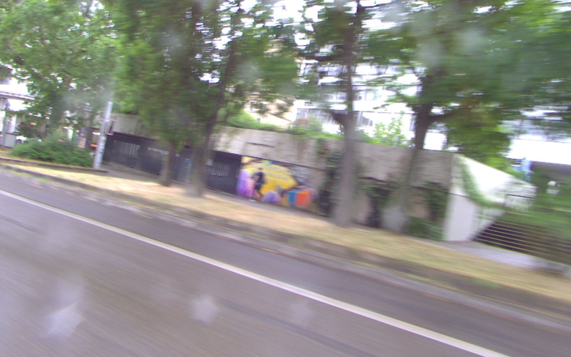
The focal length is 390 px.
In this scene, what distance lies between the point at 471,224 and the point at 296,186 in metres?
8.38

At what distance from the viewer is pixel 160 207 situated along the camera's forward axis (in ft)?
35.6

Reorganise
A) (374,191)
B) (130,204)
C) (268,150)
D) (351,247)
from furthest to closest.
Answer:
1. (268,150)
2. (374,191)
3. (130,204)
4. (351,247)

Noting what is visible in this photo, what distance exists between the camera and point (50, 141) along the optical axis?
22650mm

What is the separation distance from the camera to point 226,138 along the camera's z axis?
24378 millimetres

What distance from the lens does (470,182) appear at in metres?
16.1

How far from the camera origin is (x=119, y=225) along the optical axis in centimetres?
837

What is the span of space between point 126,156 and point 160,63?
25249 millimetres

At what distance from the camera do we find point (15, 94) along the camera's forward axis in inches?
1531

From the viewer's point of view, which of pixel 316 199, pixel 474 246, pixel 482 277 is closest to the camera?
pixel 482 277

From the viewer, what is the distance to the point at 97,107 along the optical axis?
29727 millimetres

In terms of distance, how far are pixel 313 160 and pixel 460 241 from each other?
300 inches

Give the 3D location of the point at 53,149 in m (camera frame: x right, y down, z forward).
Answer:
(-13.34, -1.61, 22.70)

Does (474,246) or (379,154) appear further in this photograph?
(379,154)

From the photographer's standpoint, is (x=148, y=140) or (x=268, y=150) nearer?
(x=268, y=150)

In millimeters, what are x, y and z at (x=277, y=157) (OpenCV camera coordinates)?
(-419, -1089, 21364)

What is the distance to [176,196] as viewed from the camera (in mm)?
13282

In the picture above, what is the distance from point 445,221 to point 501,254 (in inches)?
86.9

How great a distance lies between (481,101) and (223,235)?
639 cm

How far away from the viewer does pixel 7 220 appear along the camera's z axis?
7.24 metres

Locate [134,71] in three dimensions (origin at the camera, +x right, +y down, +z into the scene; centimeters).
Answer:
(-507, -346, 1319)

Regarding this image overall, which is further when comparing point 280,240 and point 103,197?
point 103,197

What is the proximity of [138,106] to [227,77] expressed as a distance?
3.36m
